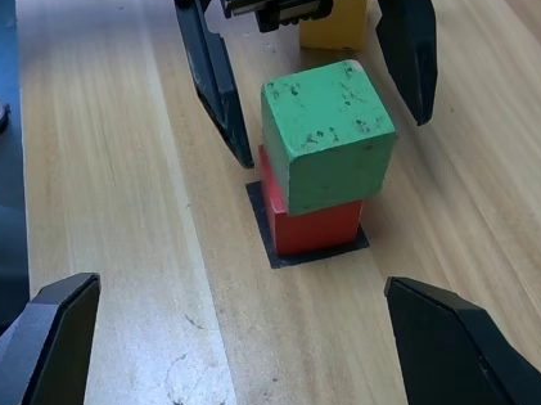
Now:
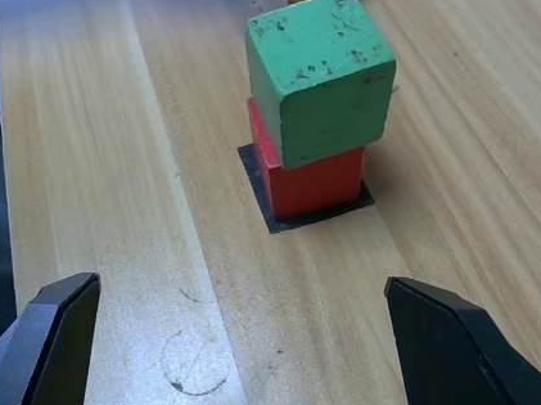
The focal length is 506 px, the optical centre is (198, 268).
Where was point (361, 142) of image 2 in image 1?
[360, 196]
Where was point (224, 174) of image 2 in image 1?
[232, 208]
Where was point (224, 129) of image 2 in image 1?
[233, 165]
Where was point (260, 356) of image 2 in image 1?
[256, 383]
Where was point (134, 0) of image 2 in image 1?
[154, 32]
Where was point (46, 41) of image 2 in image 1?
[69, 66]
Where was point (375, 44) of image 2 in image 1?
[378, 116]
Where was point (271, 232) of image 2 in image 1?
[273, 267]
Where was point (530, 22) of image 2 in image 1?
[521, 85]
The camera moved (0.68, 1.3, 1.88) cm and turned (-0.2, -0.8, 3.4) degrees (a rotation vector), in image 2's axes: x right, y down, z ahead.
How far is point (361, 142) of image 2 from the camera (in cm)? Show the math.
In image 1: (360, 196)
Lens distortion: small
Corrected for the turn = (360, 196) rotated by (0.2, 0.8, -3.4) degrees = (363, 184)
Shift in y = 184 − 142 = 42 px
Pixels from centre = 184 − 268 = -84 px
Depth = (focal length × move down − pixels from centre × move ahead) / shift = (506 × 1.3 − (-84) × 1.88) / 42 = (657.8 − (-157.92)) / 42 = 815.72 / 42 = 19.4 cm
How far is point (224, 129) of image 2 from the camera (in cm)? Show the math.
In image 1: (233, 165)
Lens distortion: small
Corrected for the turn = (233, 165) rotated by (0.2, 0.8, -3.4) degrees = (234, 161)
Shift in y = 161 − 129 = 32 px
Pixels from centre = 161 − 268 = -107 px
Depth = (focal length × move down − pixels from centre × move ahead) / shift = (506 × 1.3 − (-107) × 1.88) / 32 = (657.8 − (-201.16)) / 32 = 858.96 / 32 = 26.8 cm
